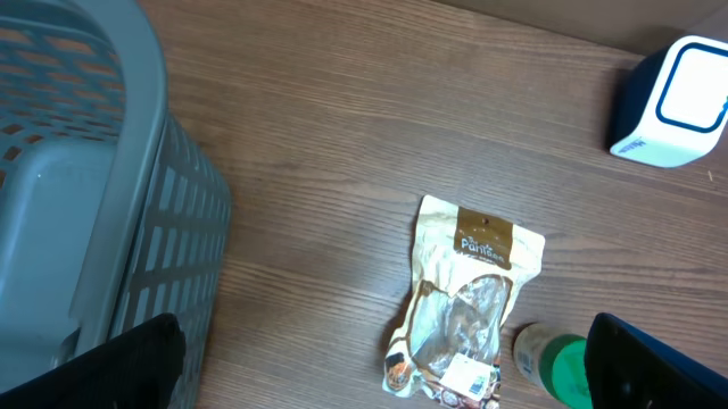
1. Determine if the grey slatted basket near (115, 192) sits right or left of the green-lidded jar near (549, 350) in the picture. Return JSON.
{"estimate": "left"}
2. Given the location of the grey slatted basket near (115, 192), what camera-frame translation (left/right, up/down, forward/back) would bring the snack bag near (476, 253) to it? (Unit: cm) Use signs: + is left and down and forward. Return JSON.
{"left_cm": 22.6, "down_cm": -5.9, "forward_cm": -25.7}
3. To bring the green-lidded jar near (549, 350) over to the grey slatted basket near (115, 192), does the robot need to move it down or up in the image? Return JSON.
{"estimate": "up"}
4. Would you say the green-lidded jar near (549, 350) is farther from the viewer than the grey slatted basket near (115, 192), or closer to the viewer? Return JSON.
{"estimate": "farther"}
